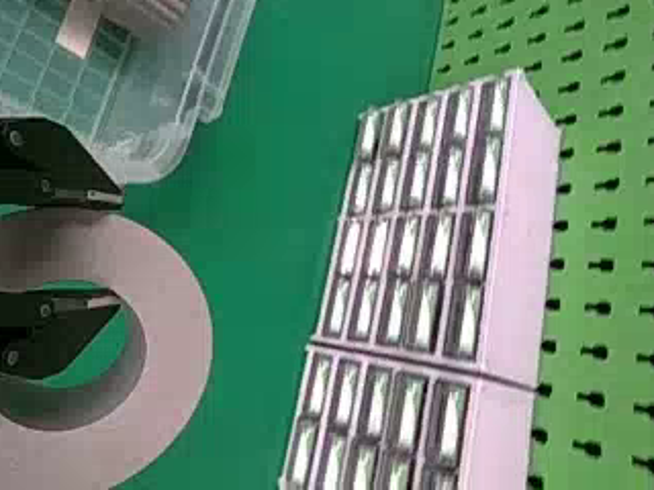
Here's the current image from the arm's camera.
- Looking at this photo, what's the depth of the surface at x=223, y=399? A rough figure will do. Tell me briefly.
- Estimated at 468 millimetres.
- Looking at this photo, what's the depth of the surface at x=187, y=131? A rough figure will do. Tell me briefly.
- Estimated at 290 millimetres.
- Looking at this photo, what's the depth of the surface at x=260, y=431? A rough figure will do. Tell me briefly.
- Estimated at 503 millimetres.
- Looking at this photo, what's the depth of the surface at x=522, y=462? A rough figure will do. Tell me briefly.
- Estimated at 485 millimetres.
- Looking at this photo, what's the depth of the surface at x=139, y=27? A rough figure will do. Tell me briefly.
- Estimated at 351 millimetres.
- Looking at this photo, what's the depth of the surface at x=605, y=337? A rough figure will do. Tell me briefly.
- Estimated at 493 millimetres.
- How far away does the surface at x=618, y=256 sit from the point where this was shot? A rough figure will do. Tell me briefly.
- Estimated at 513 millimetres.
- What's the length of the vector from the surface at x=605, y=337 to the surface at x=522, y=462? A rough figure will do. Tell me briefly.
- Somewhere around 163 millimetres.
